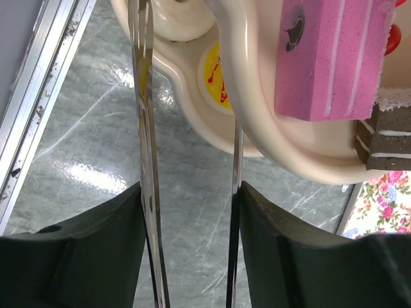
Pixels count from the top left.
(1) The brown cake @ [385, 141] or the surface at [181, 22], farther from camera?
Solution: the surface at [181, 22]
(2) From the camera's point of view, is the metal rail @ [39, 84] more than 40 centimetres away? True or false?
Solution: false
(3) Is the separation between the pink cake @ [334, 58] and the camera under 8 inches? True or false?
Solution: true
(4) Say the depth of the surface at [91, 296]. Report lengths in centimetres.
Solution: approximately 7.5 centimetres
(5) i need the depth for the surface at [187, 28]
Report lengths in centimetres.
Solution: approximately 19.5 centimetres
